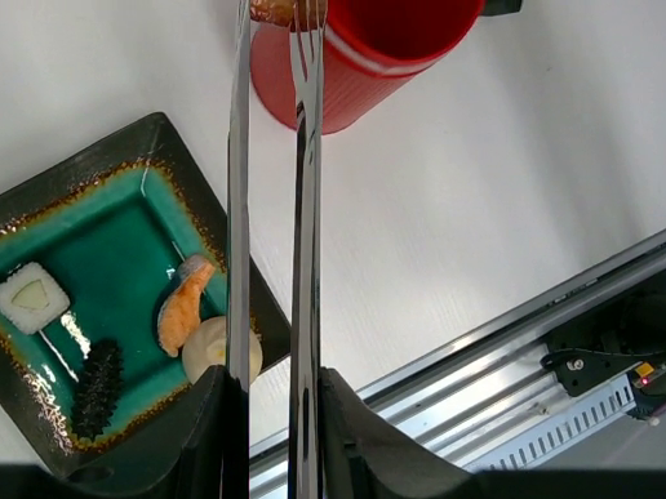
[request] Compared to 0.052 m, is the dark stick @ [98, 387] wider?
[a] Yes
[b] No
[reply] [b]
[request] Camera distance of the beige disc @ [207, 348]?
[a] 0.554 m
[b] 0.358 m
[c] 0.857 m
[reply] [b]
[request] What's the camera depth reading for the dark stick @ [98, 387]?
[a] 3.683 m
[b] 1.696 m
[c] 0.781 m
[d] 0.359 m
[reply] [d]
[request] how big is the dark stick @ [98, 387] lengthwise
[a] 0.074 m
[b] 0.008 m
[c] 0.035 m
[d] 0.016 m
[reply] [a]
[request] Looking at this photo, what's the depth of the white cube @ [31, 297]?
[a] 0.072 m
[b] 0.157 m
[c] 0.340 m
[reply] [c]
